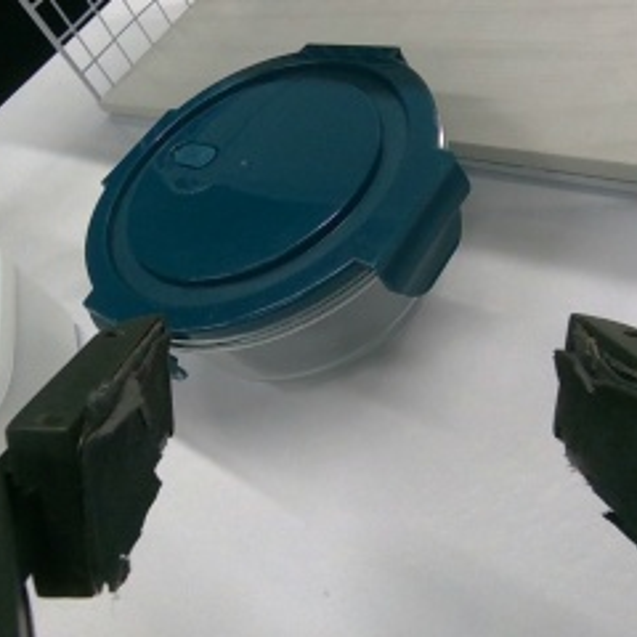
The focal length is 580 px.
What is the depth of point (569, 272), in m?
0.225
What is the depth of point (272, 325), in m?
0.182
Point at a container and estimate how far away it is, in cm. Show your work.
Pixel: (274, 226)
Edge pixels: (86, 304), (445, 151)
Apparent size = √((445 - 86)² + (304 - 151)²) = 390 px
Physical size ≈ 13.9 cm
Depth = focal length × physical size / apparent size = 580 × 13.9 / 390 = 20.7 cm
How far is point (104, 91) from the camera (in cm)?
47.1
